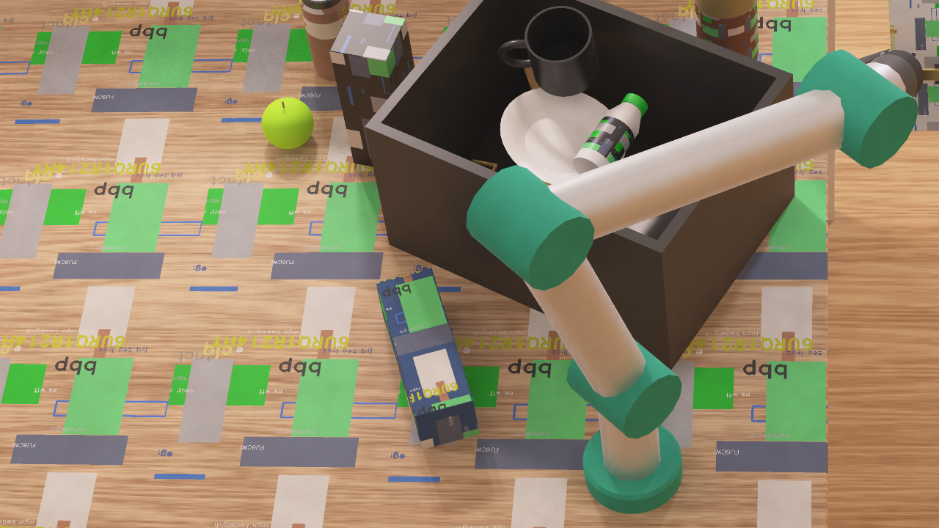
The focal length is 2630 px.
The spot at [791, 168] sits 3.16 metres from the camera.
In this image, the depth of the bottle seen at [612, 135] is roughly 3.06 metres.
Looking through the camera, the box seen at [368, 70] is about 3.16 metres away.
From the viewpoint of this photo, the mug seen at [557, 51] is 3.17 metres away.
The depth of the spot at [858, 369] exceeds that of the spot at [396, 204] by 0.77 metres.
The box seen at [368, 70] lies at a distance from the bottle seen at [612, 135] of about 0.31 metres.
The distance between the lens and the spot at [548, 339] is 3.11 metres.
